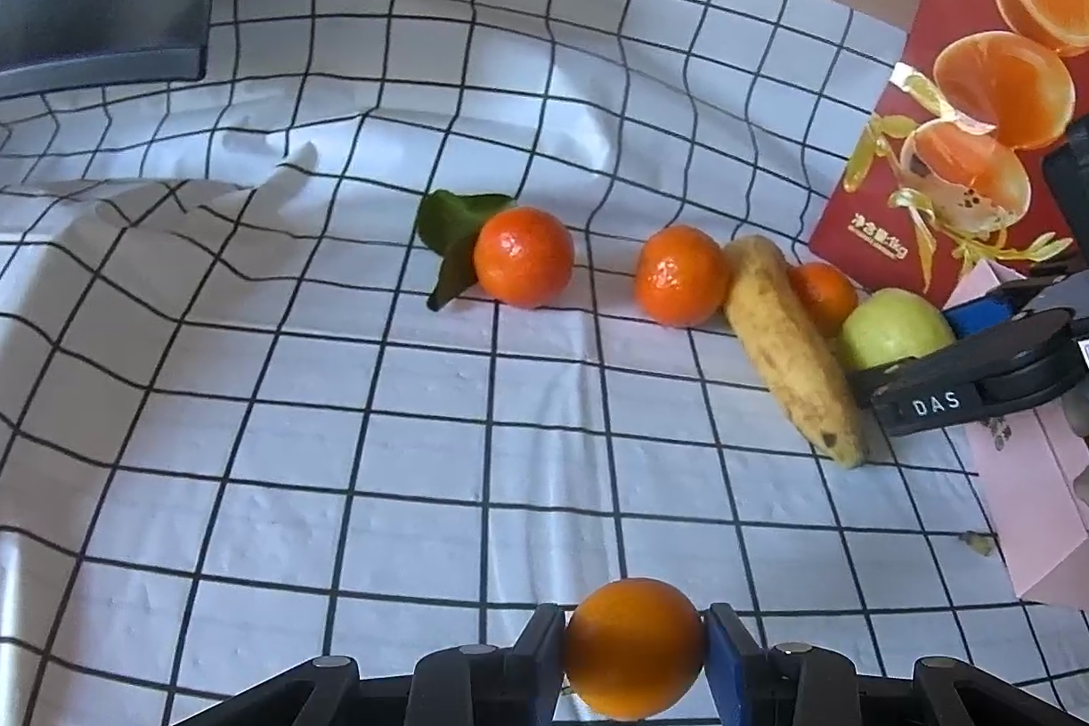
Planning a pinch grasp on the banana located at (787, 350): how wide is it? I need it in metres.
Probably around 0.033 metres.
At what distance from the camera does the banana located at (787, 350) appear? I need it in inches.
Depth: 11.1 inches.
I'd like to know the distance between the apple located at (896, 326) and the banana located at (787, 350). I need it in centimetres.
It's about 5.8 centimetres.
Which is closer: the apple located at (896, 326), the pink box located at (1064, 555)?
It looks like the pink box is nearer.
